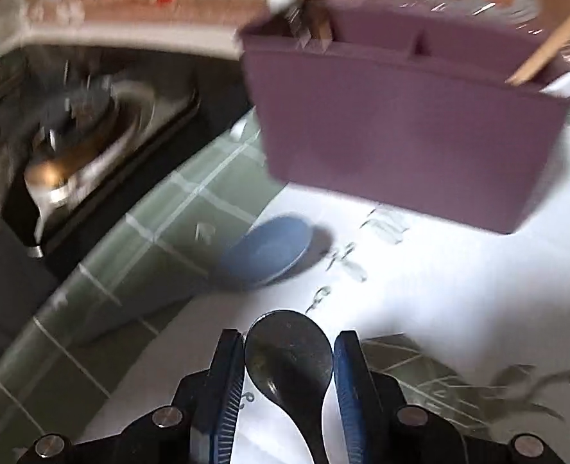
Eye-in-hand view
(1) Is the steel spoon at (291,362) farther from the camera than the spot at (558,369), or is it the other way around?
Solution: The spot at (558,369) is more distant.
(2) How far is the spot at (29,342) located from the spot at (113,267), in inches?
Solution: Estimated: 3.0 in.
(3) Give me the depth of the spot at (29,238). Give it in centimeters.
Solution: The spot at (29,238) sits about 24.6 cm away.
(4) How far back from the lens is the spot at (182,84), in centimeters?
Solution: About 35.9 cm from the camera.
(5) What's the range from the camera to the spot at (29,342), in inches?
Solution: The depth is 8.1 in.
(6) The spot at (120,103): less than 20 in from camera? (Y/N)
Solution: Y
